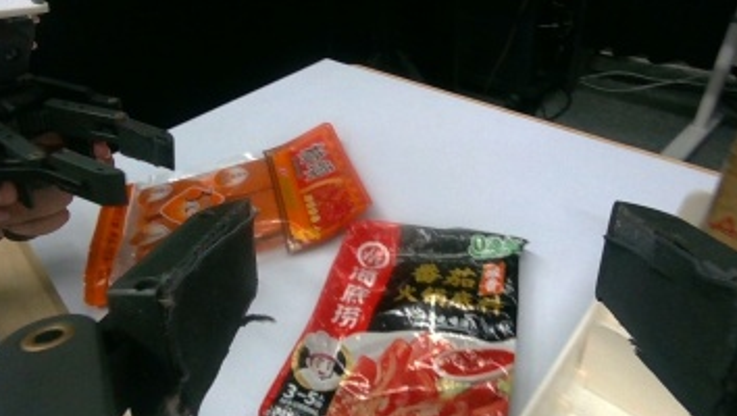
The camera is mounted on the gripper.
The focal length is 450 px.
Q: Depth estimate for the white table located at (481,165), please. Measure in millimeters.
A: 486
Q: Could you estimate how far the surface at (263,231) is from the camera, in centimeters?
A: 41.3
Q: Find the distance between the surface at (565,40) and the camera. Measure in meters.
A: 1.772
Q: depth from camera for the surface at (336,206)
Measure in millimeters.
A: 436
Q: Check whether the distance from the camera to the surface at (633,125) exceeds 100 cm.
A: Yes
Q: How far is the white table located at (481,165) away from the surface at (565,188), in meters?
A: 0.089
